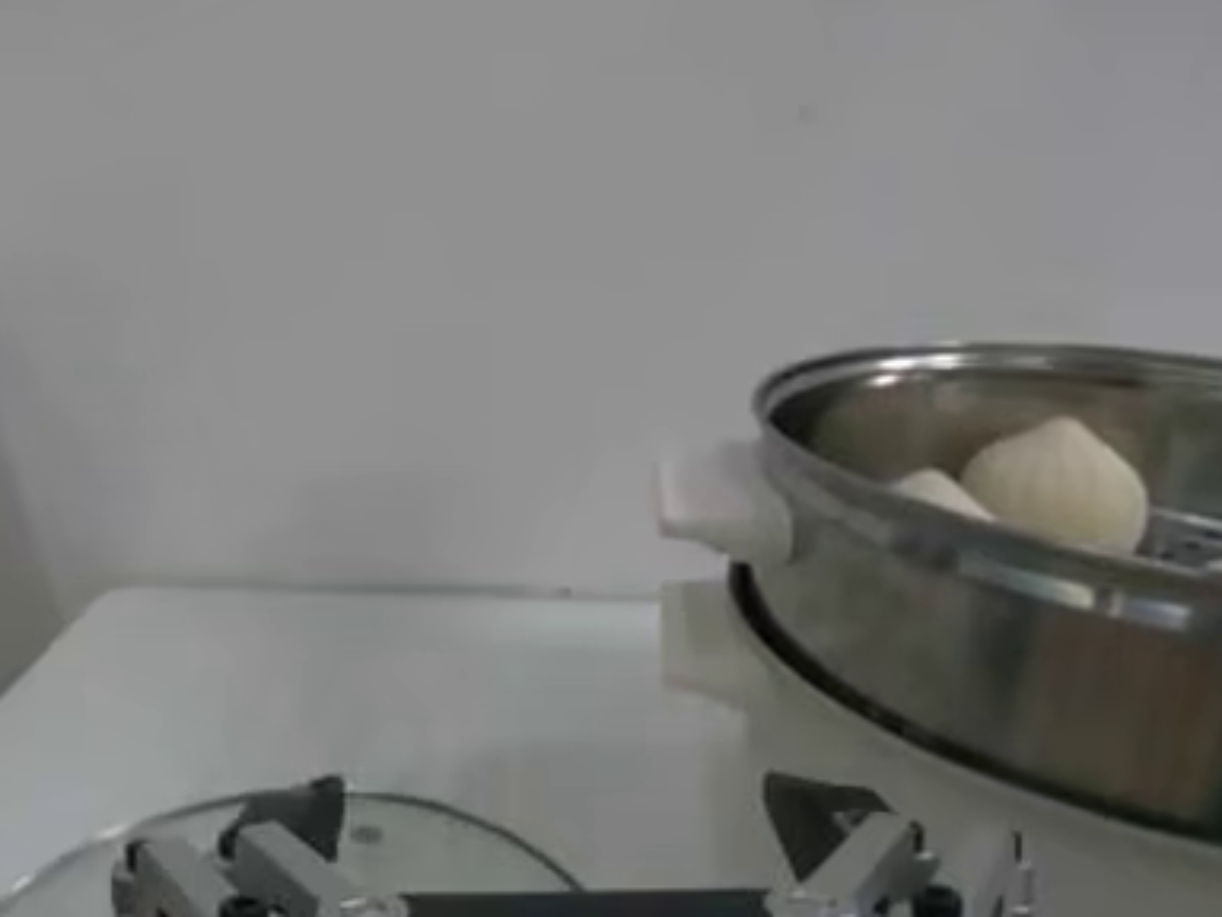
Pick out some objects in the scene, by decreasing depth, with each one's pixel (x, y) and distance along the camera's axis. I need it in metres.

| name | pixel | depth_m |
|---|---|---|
| white steamed bun | [1058, 479] | 0.436 |
| white steamed bun | [937, 485] | 0.384 |

